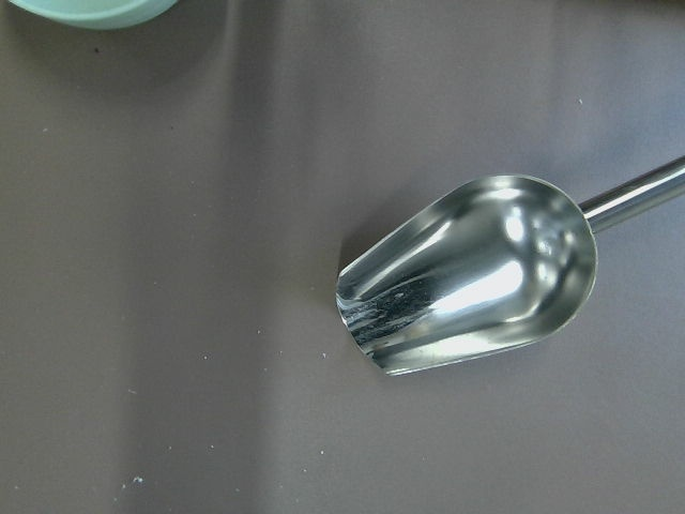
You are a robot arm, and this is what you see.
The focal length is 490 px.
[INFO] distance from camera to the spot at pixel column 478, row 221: 11 inches.
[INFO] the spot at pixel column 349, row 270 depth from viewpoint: 12 inches.
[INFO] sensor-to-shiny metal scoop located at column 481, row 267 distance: 11 inches.
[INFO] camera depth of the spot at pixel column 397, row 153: 12 inches.
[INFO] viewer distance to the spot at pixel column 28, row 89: 12 inches.
